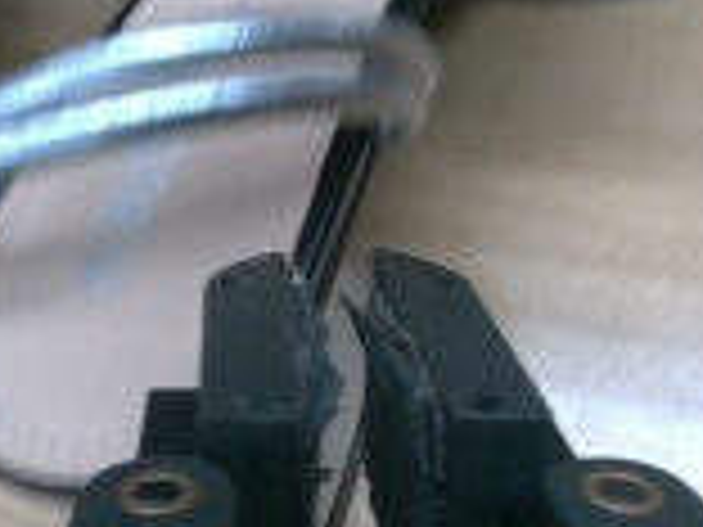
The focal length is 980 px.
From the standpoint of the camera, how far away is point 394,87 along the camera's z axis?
0.101 meters

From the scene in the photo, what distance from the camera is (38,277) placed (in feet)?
0.378

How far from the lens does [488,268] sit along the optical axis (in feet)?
0.574

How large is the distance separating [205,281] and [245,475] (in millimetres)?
30

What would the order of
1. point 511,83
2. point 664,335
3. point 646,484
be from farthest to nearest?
point 511,83, point 664,335, point 646,484

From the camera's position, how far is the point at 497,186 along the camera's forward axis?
0.595 feet

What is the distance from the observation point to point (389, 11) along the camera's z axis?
0.489ft

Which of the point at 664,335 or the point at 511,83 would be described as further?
the point at 511,83

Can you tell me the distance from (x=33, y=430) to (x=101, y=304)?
1.6cm

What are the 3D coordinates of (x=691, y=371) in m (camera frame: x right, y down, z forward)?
(0.053, 0.017, 0.160)

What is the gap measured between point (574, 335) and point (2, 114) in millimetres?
107

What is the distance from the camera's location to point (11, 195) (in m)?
0.124

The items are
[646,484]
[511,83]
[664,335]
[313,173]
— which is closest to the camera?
[646,484]

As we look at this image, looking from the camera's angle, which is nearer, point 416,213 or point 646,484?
point 646,484

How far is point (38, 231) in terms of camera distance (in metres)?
0.119

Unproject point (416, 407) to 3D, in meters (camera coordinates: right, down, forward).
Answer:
(0.005, 0.012, 0.084)

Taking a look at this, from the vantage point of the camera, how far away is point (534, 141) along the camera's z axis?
184 millimetres

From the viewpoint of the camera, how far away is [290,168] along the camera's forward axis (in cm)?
11.2

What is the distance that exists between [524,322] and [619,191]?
29mm

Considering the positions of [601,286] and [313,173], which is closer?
[313,173]

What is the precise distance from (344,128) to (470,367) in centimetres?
3.9

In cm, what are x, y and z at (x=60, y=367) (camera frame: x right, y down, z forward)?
(-3.2, 1.2, 10.6)
